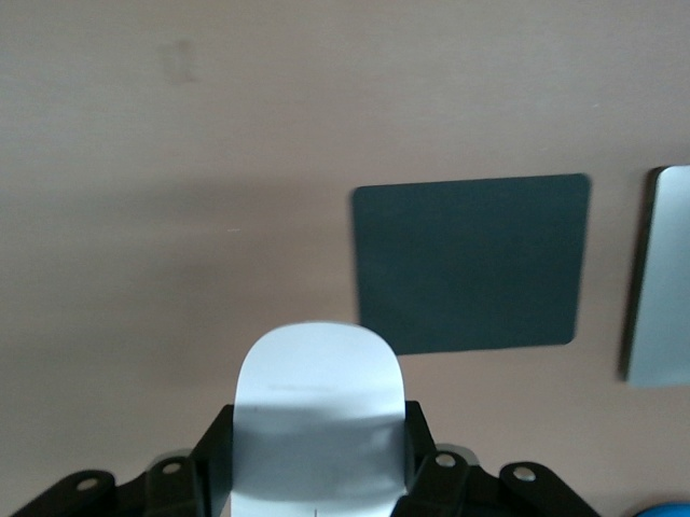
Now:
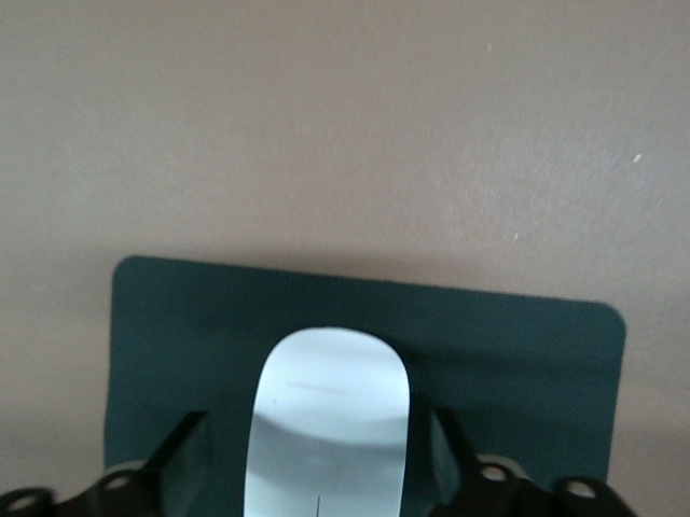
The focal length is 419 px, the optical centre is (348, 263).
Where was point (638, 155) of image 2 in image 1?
[596, 101]
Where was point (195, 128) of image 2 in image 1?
[387, 114]
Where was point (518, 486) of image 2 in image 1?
on the gripper
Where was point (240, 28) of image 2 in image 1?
[407, 58]
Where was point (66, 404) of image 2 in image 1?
[331, 266]
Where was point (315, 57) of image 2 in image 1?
[447, 70]
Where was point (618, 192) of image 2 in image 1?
[588, 119]
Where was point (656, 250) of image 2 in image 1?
[603, 143]
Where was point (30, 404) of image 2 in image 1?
[312, 270]
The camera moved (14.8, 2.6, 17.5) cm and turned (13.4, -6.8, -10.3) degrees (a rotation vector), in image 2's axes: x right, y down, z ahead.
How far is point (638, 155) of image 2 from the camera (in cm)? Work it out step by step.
In image 1: (596, 101)
Lens distortion: small
With the camera's turn undone = (596, 101) rotated by (-13.4, 6.8, 10.3) degrees = (671, 249)
Parallax in y = 249 - 155 = 94 px
Pixels from centre = 249 - 263 = -14 px
Depth = (focal length × move down - pixels from centre × move ahead) / parallax = (419 × 2.6 - (-14) × 17.5) / 94 = (1089.4 - (-245)) / 94 = 1334.4 / 94 = 14.2 cm
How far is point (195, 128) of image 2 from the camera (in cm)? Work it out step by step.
In image 1: (387, 114)
Lens distortion: small
With the camera's turn undone = (387, 114) rotated by (-13.4, 6.8, 10.3) degrees = (451, 229)
Parallax in x = 451 - 195 = 256 px
Pixels from centre = 451 - 348 = 103 px
Depth = (focal length × move right - pixels from centre × move ahead) / parallax = (419 × 14.8 - 103 × 17.5) / 256 = (6201.2 - 1802.5) / 256 = 4398.7 / 256 = 17.2 cm
